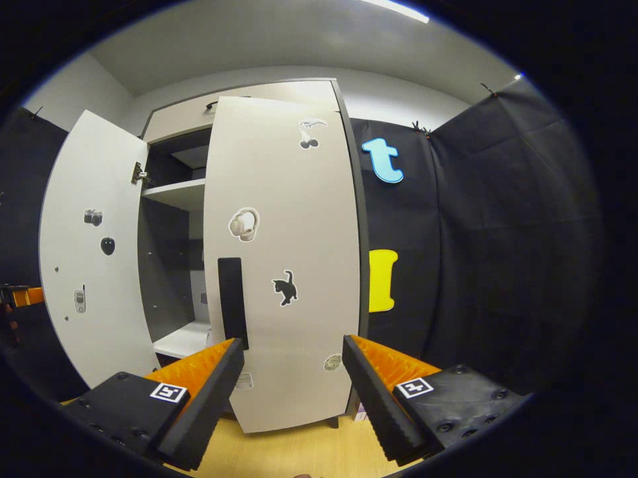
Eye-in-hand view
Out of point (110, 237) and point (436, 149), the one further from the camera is point (436, 149).
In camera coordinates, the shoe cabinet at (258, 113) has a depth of 355 millimeters.
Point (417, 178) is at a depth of 1015 millimeters.
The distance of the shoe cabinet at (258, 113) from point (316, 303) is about 438 millimeters.
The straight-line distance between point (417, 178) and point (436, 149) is 276 millimeters.
